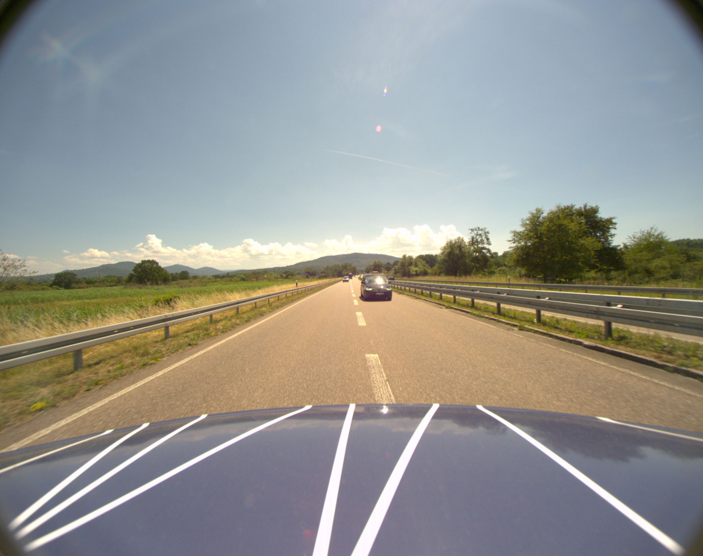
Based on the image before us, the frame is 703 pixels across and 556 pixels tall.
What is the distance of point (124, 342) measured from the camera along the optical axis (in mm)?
4893

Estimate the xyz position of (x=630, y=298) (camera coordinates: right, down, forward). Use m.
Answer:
(16.84, 1.06, 14.96)

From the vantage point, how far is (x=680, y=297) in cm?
1344

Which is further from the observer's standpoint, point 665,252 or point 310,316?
point 665,252

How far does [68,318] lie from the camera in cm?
1472

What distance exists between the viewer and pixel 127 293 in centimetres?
4833

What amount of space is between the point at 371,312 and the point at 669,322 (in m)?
8.44

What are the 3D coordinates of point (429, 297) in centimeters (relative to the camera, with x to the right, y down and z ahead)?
(529, 116, 1707)

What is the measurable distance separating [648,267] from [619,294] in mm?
36212

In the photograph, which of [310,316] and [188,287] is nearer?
[310,316]

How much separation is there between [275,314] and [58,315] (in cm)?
1480

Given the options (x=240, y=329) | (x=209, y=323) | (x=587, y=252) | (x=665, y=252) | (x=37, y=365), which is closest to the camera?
(x=37, y=365)

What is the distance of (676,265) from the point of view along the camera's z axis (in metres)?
39.1

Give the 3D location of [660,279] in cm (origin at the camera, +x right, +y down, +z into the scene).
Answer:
(4599, -19, 3696)

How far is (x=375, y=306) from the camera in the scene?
44.8ft

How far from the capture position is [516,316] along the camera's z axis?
9121 millimetres

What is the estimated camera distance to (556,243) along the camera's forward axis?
106ft

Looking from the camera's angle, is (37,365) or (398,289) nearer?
(37,365)

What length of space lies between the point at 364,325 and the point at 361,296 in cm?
1207

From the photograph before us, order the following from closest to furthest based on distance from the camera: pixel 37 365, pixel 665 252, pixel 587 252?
pixel 37 365
pixel 587 252
pixel 665 252

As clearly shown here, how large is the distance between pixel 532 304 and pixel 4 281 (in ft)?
82.4

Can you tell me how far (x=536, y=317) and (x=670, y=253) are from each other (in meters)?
62.5

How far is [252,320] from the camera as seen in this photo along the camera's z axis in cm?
966
